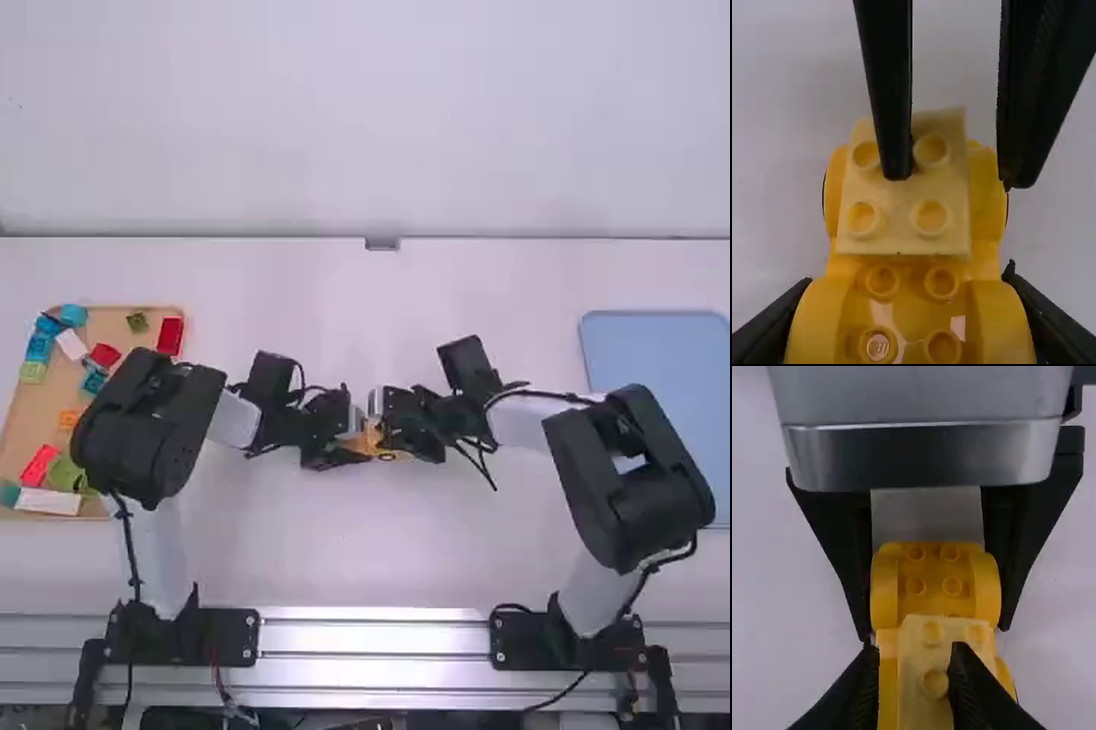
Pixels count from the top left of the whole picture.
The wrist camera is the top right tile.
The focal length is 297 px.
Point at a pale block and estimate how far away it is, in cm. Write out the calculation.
Position in the image: (951, 190)
Edges: (843, 182), (968, 182)
Span in pixels = 968 - 843 = 125 px
Actual span ~ 3.3 cm
Depth = focal length * actual span / span in pixels = 297 * 3.3 / 125 = 7.8 cm
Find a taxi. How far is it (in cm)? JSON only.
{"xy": [913, 274], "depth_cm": 8.1}
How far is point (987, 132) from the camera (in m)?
0.14
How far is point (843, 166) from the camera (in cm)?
9.0
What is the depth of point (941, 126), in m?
0.08
